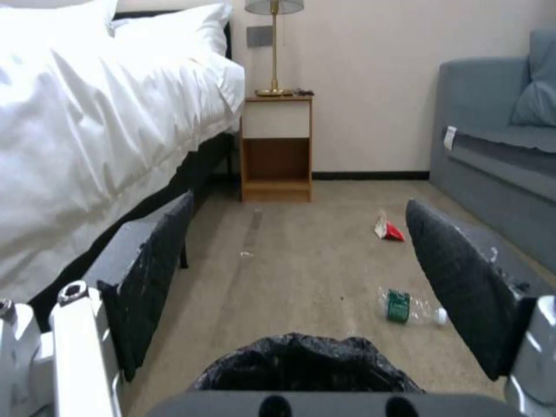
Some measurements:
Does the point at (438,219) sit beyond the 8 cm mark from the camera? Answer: yes
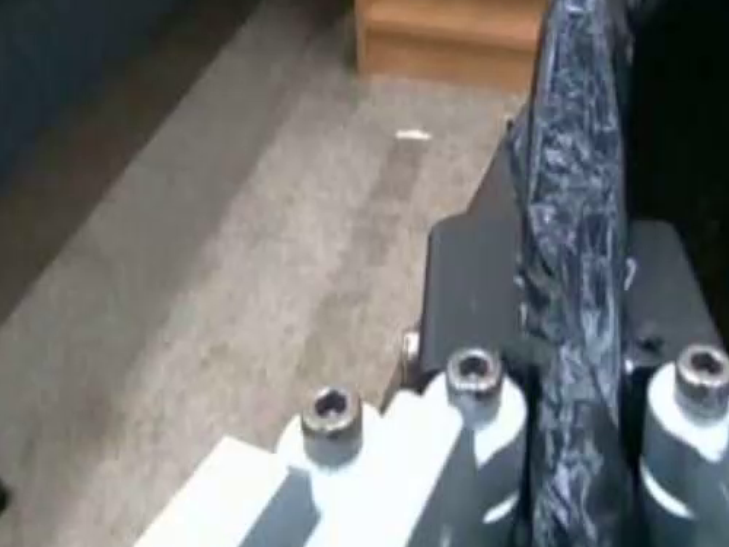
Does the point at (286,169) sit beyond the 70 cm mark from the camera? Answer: yes
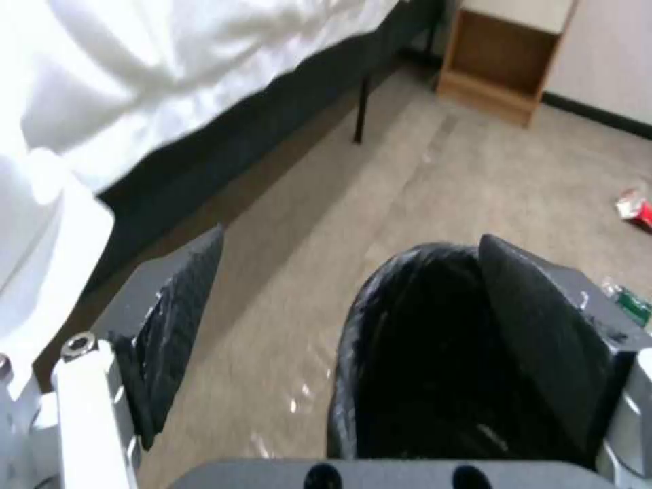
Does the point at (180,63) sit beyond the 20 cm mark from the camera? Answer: yes
